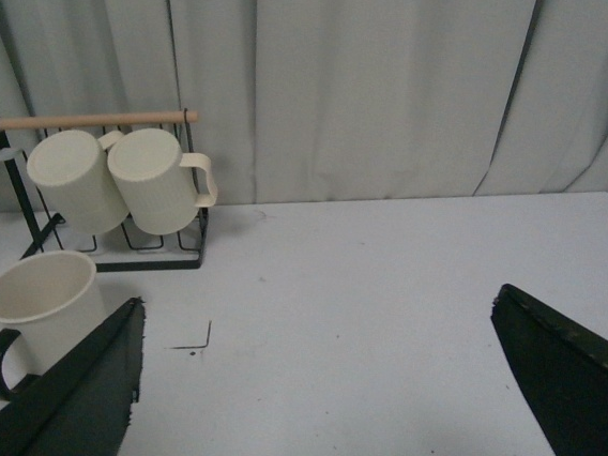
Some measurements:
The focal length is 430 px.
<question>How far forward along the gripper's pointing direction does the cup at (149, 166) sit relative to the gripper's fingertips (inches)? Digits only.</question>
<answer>12</answer>
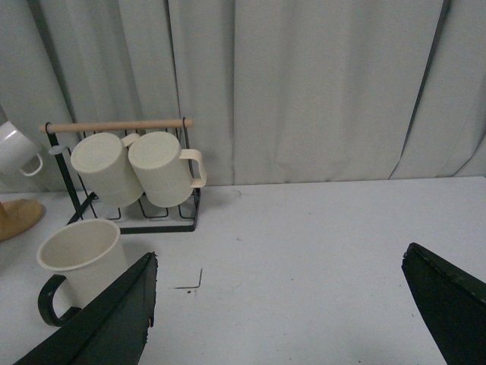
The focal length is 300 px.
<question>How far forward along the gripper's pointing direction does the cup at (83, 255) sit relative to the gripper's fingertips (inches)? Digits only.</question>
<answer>9</answer>
